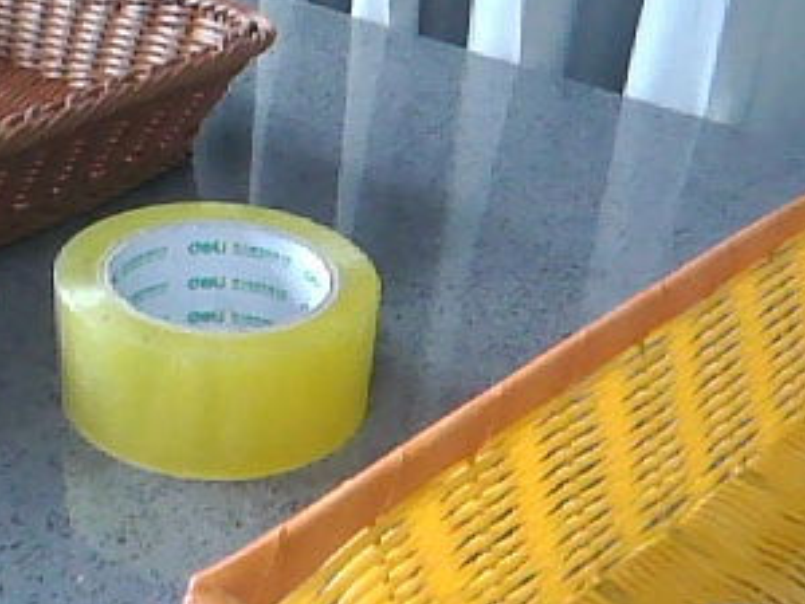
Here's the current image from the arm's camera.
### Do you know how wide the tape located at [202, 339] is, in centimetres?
10.5 centimetres.

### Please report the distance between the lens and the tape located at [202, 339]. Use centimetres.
42.0 centimetres.

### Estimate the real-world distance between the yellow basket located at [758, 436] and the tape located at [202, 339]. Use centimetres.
19.4 centimetres.

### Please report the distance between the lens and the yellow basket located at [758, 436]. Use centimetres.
45.9 centimetres.

